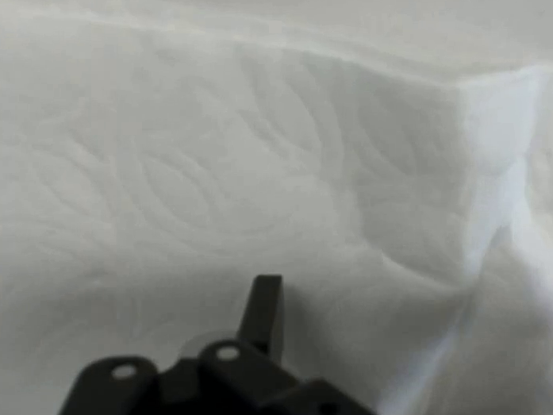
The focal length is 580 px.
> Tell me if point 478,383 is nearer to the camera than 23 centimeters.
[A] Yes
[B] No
[A]
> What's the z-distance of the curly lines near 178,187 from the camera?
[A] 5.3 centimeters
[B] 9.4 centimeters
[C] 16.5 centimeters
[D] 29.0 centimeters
[C]
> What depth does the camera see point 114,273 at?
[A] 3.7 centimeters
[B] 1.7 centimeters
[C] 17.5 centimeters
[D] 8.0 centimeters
[C]
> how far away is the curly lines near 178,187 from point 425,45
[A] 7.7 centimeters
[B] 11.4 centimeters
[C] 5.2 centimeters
[A]
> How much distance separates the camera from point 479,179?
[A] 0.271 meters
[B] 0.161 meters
[B]
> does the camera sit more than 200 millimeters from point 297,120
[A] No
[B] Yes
[A]
